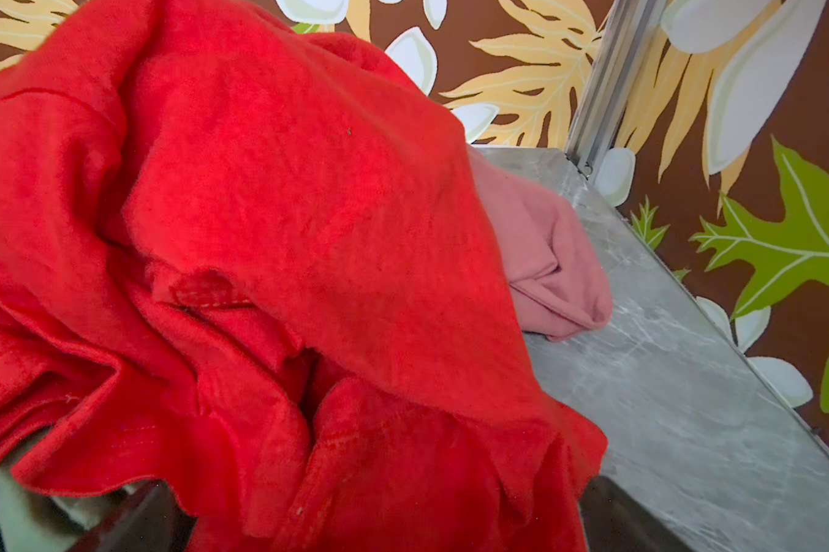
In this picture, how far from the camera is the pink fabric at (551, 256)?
Approximately 24.5 centimetres
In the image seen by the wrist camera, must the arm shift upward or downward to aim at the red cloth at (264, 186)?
Up
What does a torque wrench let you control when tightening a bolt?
How much turning force is applied.
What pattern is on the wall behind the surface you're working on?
The wall has large white, yellow and green leaf shapes on a brown background.
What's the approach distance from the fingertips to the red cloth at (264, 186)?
Approximately 5.4 centimetres
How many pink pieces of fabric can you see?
One.
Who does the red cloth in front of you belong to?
I can't tell from the photo.
